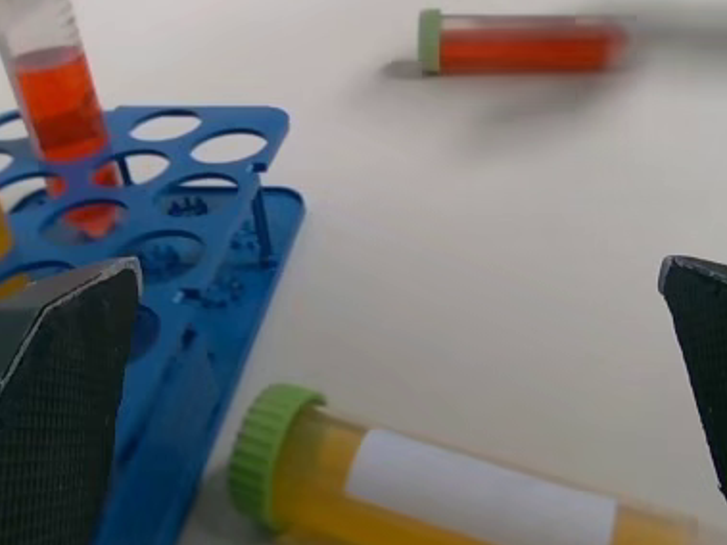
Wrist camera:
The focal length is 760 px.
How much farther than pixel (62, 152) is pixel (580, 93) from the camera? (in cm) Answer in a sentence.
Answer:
The gap is 11.5 centimeters.
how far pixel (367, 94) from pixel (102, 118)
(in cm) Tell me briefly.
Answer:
~16.1 centimeters
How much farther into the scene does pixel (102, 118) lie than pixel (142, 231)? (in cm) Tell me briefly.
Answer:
Looks like 5.3 centimeters.
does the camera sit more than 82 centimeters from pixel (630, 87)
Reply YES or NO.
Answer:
NO
